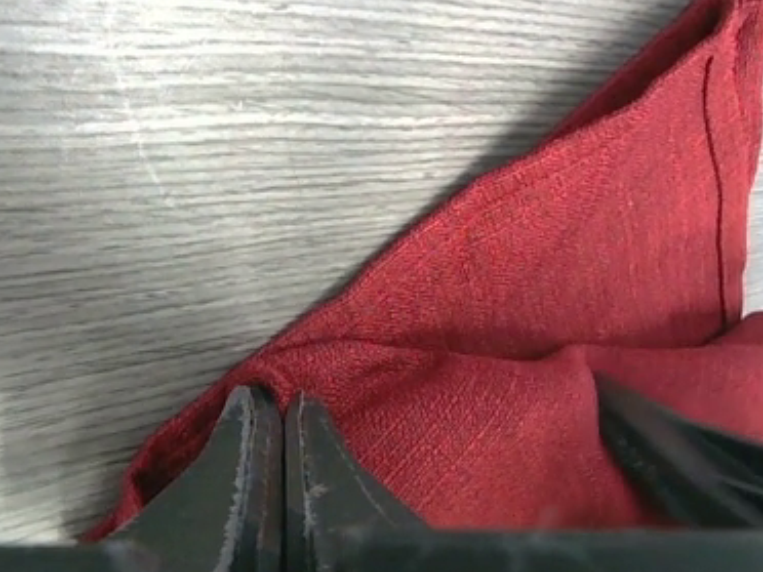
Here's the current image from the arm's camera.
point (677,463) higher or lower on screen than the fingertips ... lower
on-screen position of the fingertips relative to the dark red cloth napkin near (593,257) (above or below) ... below
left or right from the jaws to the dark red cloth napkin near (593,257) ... right
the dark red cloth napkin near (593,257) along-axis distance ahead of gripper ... 0.059 meters
